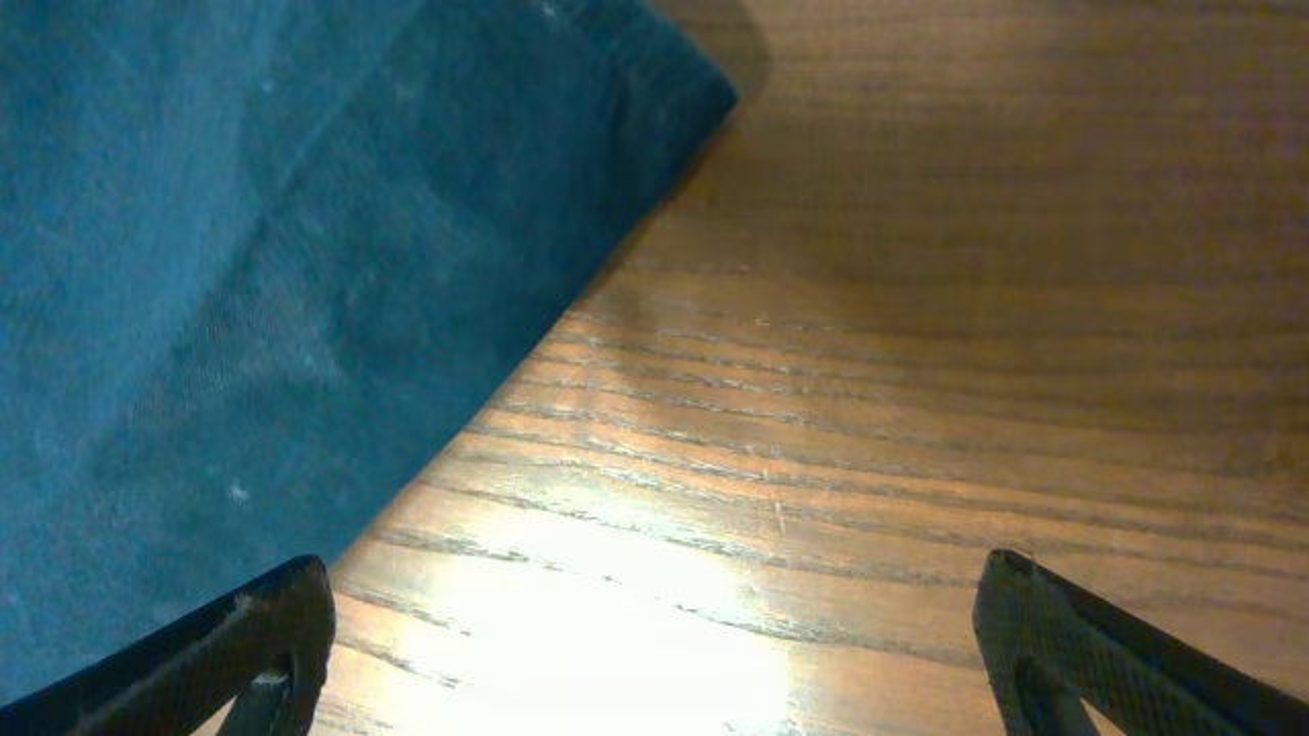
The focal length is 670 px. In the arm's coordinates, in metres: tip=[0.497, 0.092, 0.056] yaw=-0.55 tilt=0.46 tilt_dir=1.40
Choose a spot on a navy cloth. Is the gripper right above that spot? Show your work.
Navy cloth: at (330, 185)
Spot straight below the gripper: (697, 512)
Offset right in the image ~ -0.094 m
Offset up in the image ~ 0.081 m
Image right, in the arm's axes = (cos(yaw), sin(yaw)) = (cos(-0.55), sin(-0.55)) = (0.853, -0.523)
Image up, in the arm's axes = (-sin(yaw), cos(yaw)) = (0.523, 0.853)
Move = offset right * image right + offset up * image up = -0.094 * (0.853, -0.523) + 0.081 * (0.523, 0.853) = (-0.038, 0.118) m
New position = tip + move = (0.497, 0.092) + (-0.038, 0.118) = (0.459, 0.210) m
Distance to move = sqrt((-0.038)**2 + 0.118**2) = 0.124 m
Lined up (within 0.02 m)? 0.124 >= 0.02, so no
